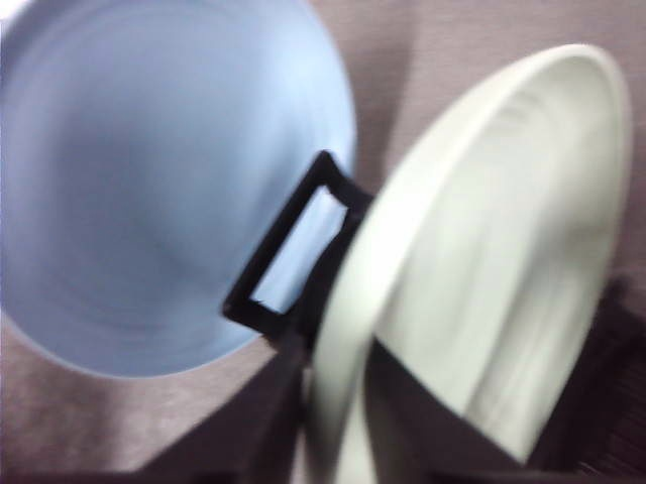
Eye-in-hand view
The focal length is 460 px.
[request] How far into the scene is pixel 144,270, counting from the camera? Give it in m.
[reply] Approximately 0.230 metres
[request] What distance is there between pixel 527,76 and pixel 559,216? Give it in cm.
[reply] Approximately 12.1 centimetres
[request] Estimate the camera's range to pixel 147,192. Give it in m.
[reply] Approximately 0.220 metres
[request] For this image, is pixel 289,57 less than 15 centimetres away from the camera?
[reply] Nope
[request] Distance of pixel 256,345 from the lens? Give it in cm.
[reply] Approximately 30.1 centimetres
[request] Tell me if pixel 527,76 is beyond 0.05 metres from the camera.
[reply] Yep
